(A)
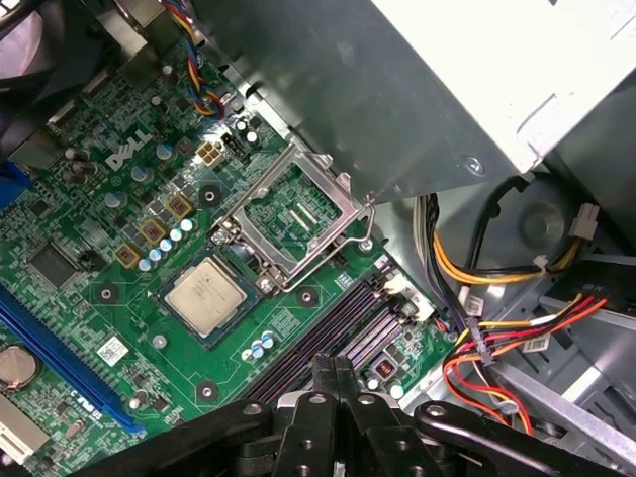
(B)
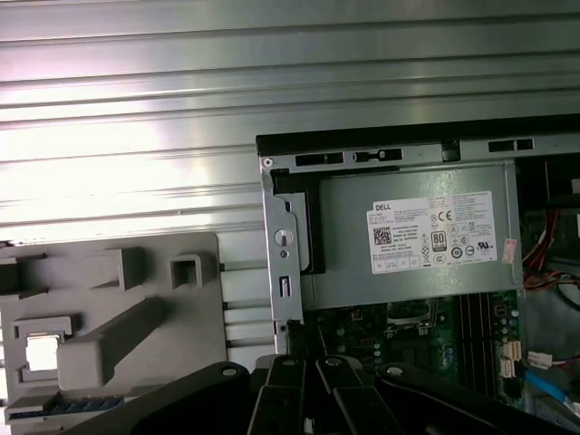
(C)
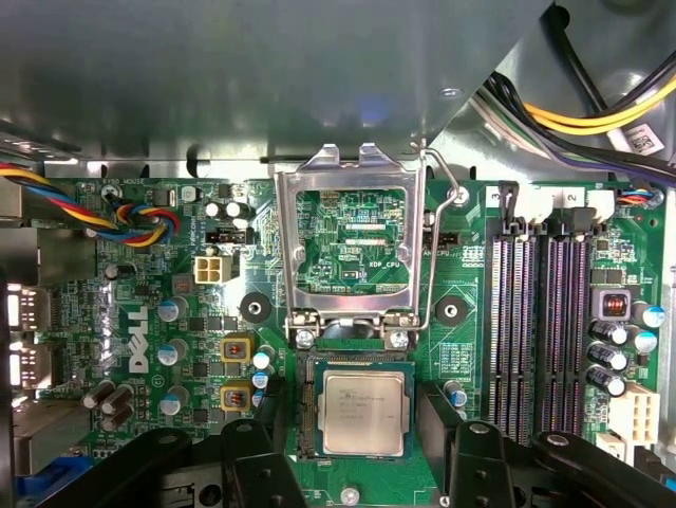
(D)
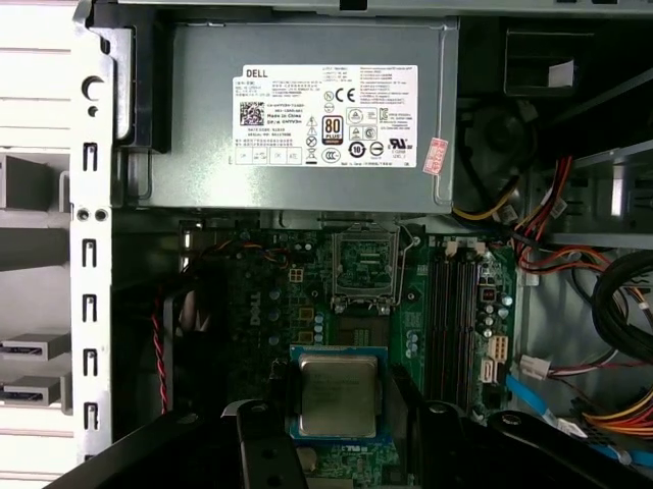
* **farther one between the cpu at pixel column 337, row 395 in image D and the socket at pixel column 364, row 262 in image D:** the socket
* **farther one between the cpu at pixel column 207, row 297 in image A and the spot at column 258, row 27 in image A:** the cpu at pixel column 207, row 297 in image A
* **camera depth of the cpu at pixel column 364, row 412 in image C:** 15.7cm
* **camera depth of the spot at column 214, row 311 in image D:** 25.6cm
